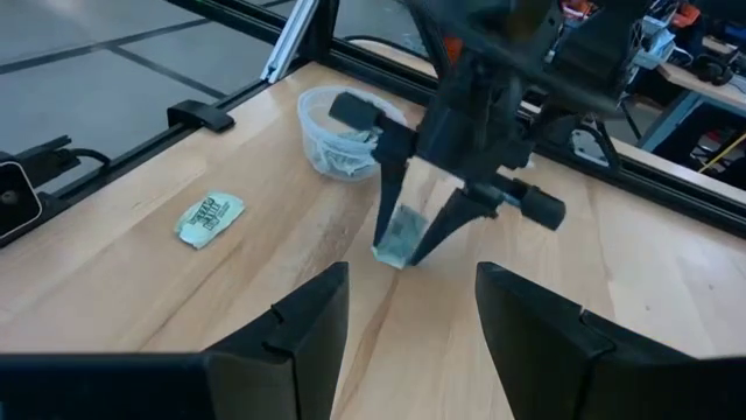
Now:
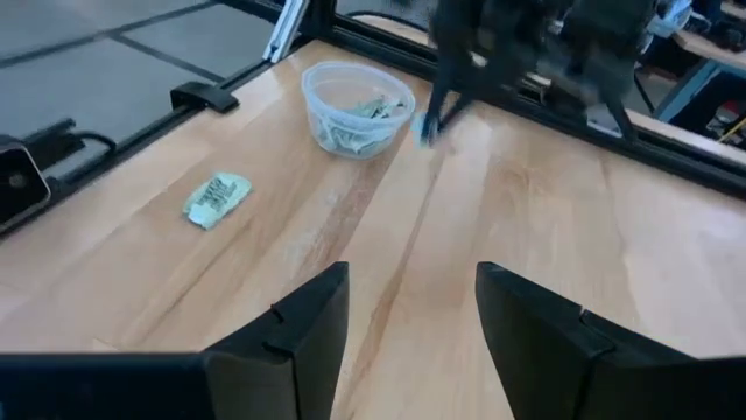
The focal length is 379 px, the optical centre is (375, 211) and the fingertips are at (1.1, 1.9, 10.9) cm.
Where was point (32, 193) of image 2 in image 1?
[23, 209]
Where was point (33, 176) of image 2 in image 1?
[25, 192]
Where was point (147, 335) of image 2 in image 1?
[139, 348]
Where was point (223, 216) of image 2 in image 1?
[215, 236]
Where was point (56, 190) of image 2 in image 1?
[48, 206]
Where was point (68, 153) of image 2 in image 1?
[62, 170]
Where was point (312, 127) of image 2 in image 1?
[307, 149]
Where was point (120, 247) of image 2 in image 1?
[111, 266]
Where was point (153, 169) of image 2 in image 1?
[146, 187]
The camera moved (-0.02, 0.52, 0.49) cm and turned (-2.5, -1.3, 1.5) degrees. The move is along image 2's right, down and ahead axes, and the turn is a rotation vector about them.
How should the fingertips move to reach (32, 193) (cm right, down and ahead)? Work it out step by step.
In image 1: (23, 209)
Lens distortion: small
Corrected for the turn = (23, 209) rotated by (2.5, 1.3, -1.5) degrees = (38, 202)
Parallax in y = 202 − 193 = 9 px, too small to triangulate
Estimated depth ≈ 22.6 cm
Right of the camera ≈ -20.8 cm
Down from the camera ≈ -1.1 cm
From the fingertips = (right, down, depth) − fingertips = (-20.8, -1.1, 22.6) − (1.1, 1.9, 10.9) = (-21.9, -3.0, 11.7) cm
Is that point where the fingertips would close? no
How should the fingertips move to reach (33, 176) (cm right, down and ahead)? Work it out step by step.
In image 1: (25, 192)
Lens distortion: small
Corrected for the turn = (25, 192) rotated by (2.5, 1.3, -1.5) degrees = (39, 185)
Parallax in y = 185 − 176 = 9 px, too small to triangulate
Estimated depth ≈ 22.5 cm
Right of the camera ≈ -20.6 cm
Down from the camera ≈ -2.1 cm
From the fingertips = (right, down, depth) − fingertips = (-20.6, -2.1, 22.5) − (1.1, 1.9, 10.9) = (-21.7, -4.0, 11.6) cm
Is that point where the fingertips would close? no
